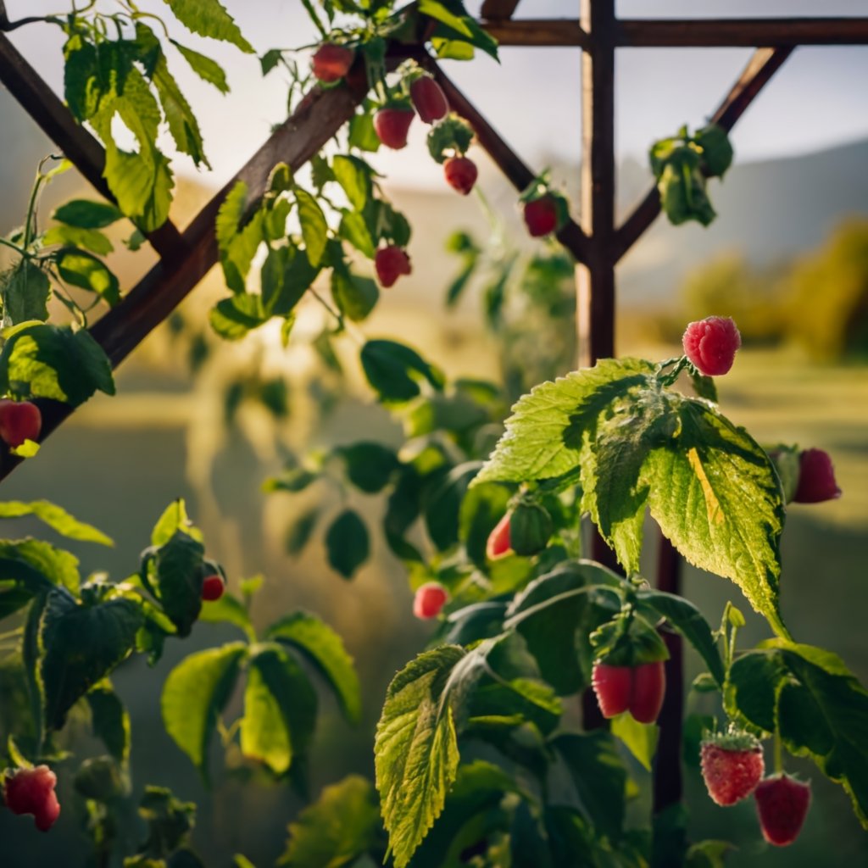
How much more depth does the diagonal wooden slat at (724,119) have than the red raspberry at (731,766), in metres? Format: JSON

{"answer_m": 0.094}

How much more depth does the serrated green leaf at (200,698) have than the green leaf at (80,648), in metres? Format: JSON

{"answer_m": 0.114}

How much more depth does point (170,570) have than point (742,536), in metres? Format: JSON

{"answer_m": 0.097}

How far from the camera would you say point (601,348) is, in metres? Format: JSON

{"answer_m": 0.653}

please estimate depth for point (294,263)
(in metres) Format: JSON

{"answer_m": 0.596}

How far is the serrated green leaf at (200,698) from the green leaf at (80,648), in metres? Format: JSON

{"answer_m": 0.122}

